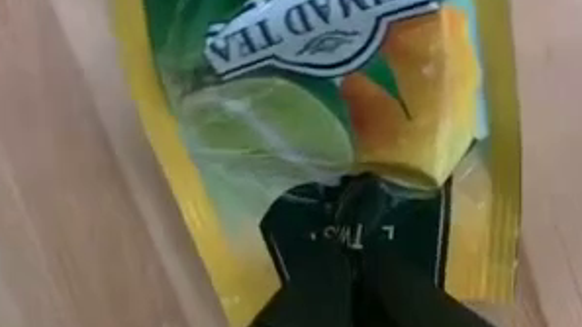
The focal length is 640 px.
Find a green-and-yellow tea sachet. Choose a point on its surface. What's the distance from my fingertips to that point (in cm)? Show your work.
Where the fingertips would meet: at (360, 276), depth ~ 10.9 cm
Green-and-yellow tea sachet: at (318, 42), depth ~ 9.0 cm
Forward = object depth - fingertip depth = 9.0 - 10.9 = -1.9 cm
Right of the fingertips ~ -0.8 cm
Down from the fingertips ~ -3.6 cm
Total distance = sqrt(forward**2 + right**2 + down**2) = sqrt((-1.9)**2 + (-0.8)**2 + (-3.6)**2) = 4.1 cm
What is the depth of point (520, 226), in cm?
10.1
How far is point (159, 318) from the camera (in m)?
0.107
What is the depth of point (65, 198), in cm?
10.4
